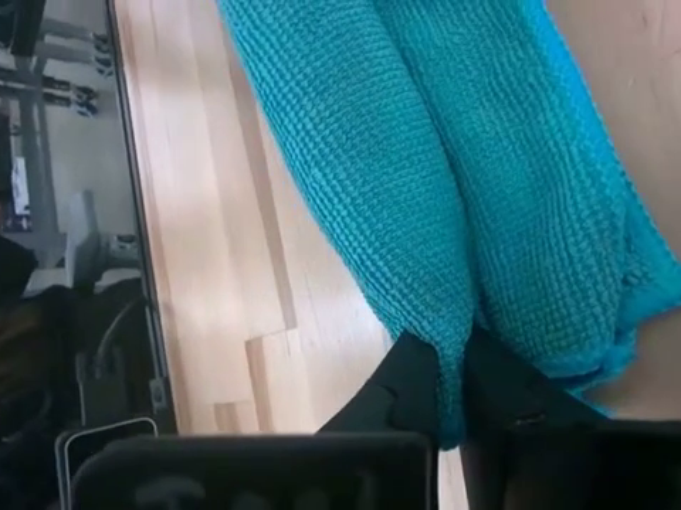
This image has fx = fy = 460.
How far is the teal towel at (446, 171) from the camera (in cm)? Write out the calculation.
Real size: about 6.6 cm
Opposite edges: (330, 237), (586, 92)
Apparent size = sqrt((586 - 330)^2 + (237 - 92)^2) = 294 px
Distance = focal length * real size / apparent size = 460 * 6.6 / 294 = 10.3 cm
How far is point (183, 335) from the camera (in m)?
0.263
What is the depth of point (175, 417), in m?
0.271
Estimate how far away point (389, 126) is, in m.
0.107
